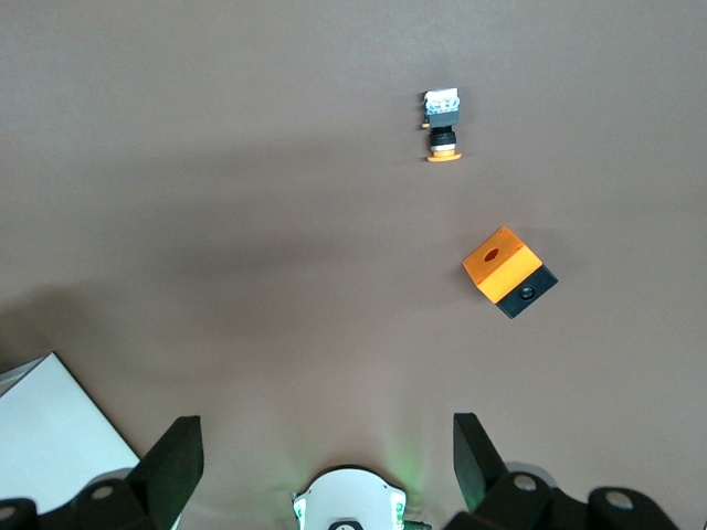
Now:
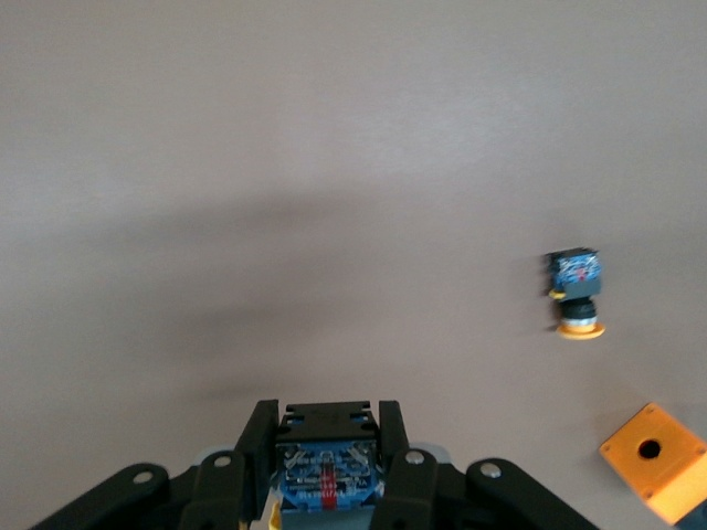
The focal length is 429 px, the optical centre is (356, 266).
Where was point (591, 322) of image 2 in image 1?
[451, 148]
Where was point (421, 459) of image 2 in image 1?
on the gripper
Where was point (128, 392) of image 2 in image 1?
[84, 200]
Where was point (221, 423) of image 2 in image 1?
[161, 229]
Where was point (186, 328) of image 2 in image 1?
[128, 145]
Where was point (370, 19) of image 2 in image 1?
out of view
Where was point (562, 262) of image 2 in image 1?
[429, 95]
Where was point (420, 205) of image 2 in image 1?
[317, 43]
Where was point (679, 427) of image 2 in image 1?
[514, 237]
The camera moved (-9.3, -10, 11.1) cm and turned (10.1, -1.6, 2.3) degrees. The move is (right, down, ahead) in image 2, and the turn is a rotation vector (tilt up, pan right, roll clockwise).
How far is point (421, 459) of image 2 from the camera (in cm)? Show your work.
Match in image 1: it moves with the camera, so can't triangulate
Depth ≈ 11.4 cm
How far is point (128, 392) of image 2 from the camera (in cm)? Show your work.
Match in image 1: (84, 200)
Lens distortion: small
With the camera's turn undone = (84, 200) rotated by (-10.1, 1.6, -2.3) degrees = (102, 287)
Disparity in y = 287 - 392 = -105 px
Pixels from centre = 287 - 266 = 21 px
Depth = (focal length × move down - pixels from centre × move ahead) / disparity = (429 × (-10) - 21 × 11.1) / (-105) = (-4290 - 233.1) / (-105) = -4523.1 / (-105) = 43.1 cm
